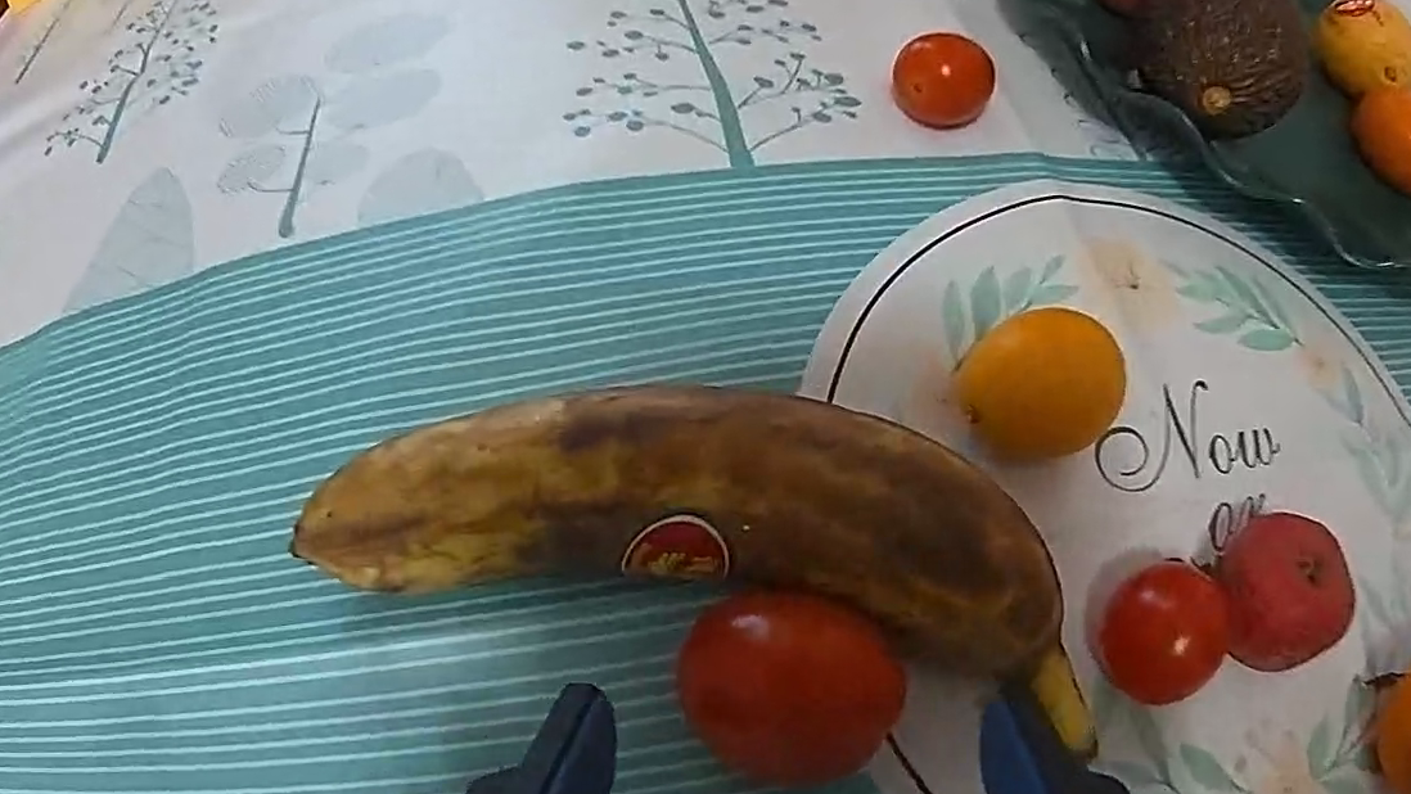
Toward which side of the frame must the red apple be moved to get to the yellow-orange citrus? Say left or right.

Left.

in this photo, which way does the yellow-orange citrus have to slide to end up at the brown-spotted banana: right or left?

Left.

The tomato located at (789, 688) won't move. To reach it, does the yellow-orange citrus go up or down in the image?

Down.

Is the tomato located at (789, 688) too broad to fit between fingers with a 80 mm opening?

No.

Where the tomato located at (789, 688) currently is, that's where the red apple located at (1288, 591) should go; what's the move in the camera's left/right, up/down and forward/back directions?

Left by 100 mm, down by 11 mm, back by 14 mm.

